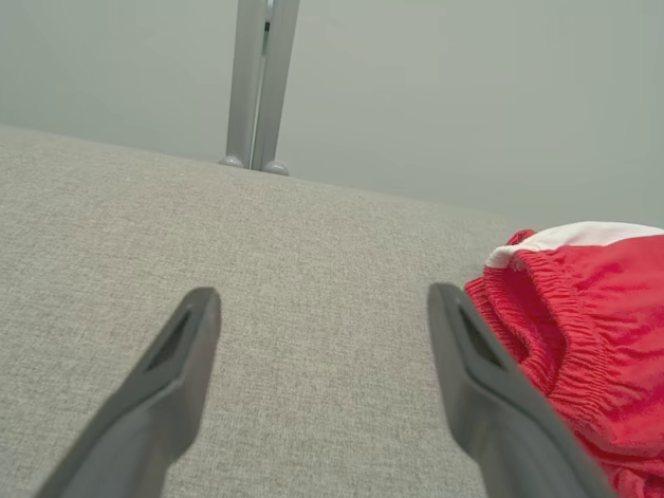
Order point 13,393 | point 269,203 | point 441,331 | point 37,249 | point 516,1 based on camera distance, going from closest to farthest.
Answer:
1. point 441,331
2. point 13,393
3. point 37,249
4. point 269,203
5. point 516,1

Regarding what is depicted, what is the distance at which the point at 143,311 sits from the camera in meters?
0.252

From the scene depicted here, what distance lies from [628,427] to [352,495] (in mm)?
114

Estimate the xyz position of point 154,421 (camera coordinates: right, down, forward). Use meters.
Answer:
(-0.026, 0.026, 0.075)

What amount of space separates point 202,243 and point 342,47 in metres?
0.462

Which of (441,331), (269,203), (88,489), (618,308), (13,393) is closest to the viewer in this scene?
(88,489)

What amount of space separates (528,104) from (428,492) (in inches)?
25.22

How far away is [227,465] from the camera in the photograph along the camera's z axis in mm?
197

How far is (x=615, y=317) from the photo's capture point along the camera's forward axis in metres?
0.237

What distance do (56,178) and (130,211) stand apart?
0.070m

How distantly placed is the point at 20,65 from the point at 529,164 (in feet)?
2.374

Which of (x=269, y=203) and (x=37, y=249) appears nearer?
(x=37, y=249)

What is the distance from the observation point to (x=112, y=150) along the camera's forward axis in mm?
424

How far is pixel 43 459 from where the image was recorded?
182 mm

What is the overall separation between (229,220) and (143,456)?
0.283 m

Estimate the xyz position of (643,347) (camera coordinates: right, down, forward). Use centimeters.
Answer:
(13.2, 4.2, 22.6)

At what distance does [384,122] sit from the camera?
738 mm

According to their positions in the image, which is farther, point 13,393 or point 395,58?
point 395,58

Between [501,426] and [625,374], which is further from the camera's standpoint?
[625,374]

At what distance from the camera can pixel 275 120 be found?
729 millimetres

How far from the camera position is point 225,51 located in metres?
0.677

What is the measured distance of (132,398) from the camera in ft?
0.252

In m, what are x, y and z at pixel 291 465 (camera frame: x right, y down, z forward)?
(-0.016, 0.086, 0.203)
